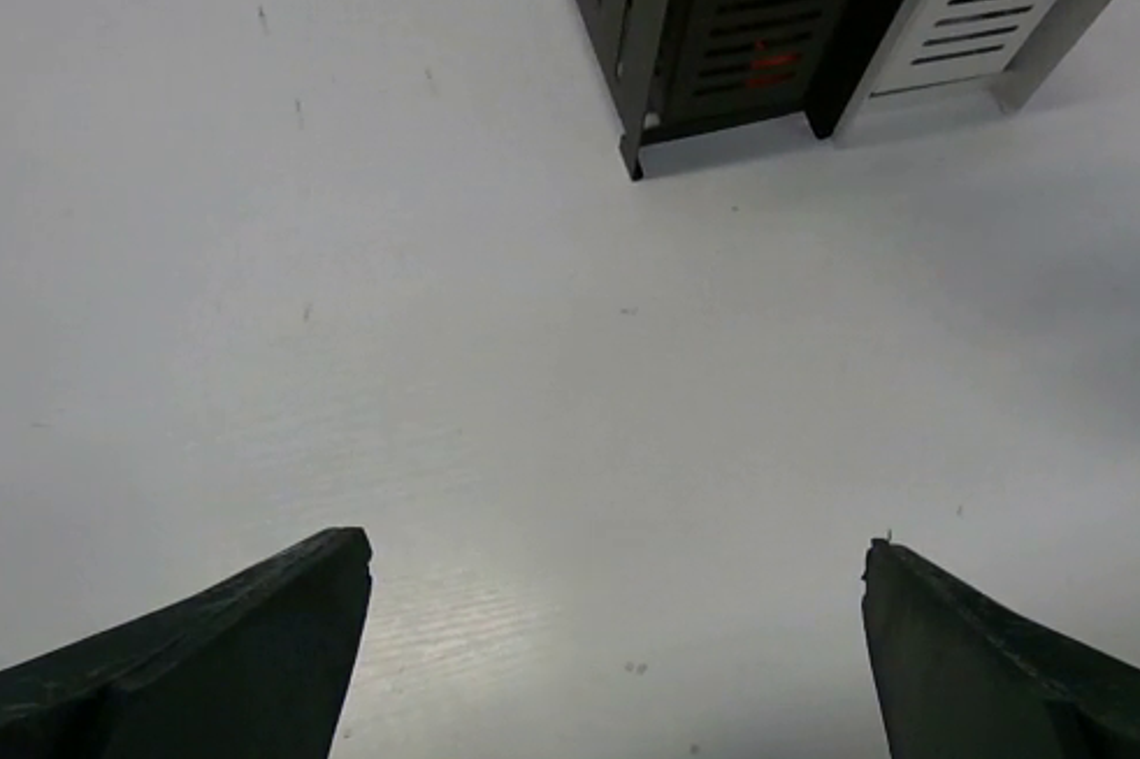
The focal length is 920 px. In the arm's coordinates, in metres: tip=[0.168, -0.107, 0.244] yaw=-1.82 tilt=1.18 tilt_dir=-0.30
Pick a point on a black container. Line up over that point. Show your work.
Black container: at (744, 15)
Going straight down, the gripper lands at: (553, 660)
Gap right in the picture ≈ 0.061 m
Gap up in the picture ≈ 0.244 m
Picture right, in the arm's axes = (cos(yaw), sin(yaw)) = (cos(-1.82), sin(-1.82)) = (-0.247, -0.969)
Picture up, in the arm's axes = (-sin(yaw), cos(yaw)) = (0.969, -0.247)
Move = gap right · picture right + gap up · picture up = 0.061 · (-0.247, -0.969) + 0.244 · (0.969, -0.247) = (0.221, -0.119) m
Goal = tip + move = (0.168, -0.107) + (0.221, -0.119) = (0.389, -0.226) m
Distance to move = √(0.221² + (-0.119)²) = 0.251 m
Already lined up (within 0.02 m)? 0.251 ≥ 0.02, so no
